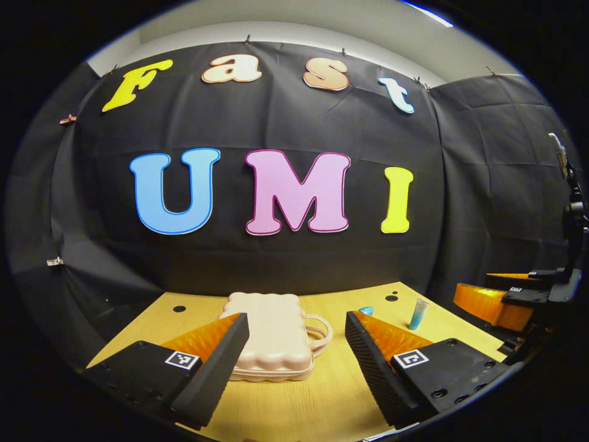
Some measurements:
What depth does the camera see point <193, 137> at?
21.3in

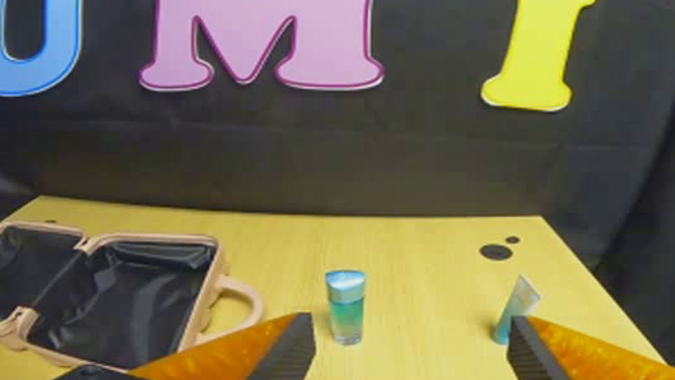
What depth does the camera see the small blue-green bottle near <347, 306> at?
14.9in

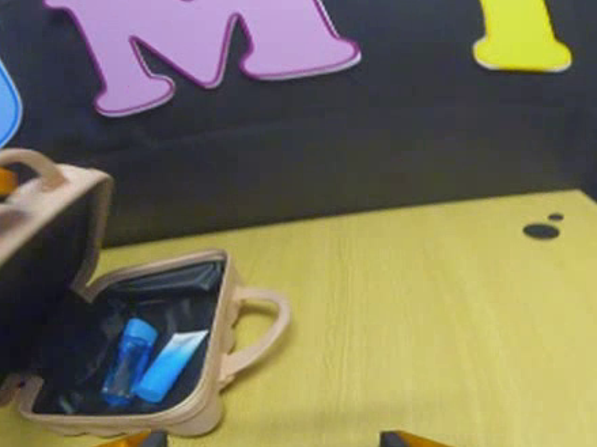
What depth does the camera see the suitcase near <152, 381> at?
15.5in

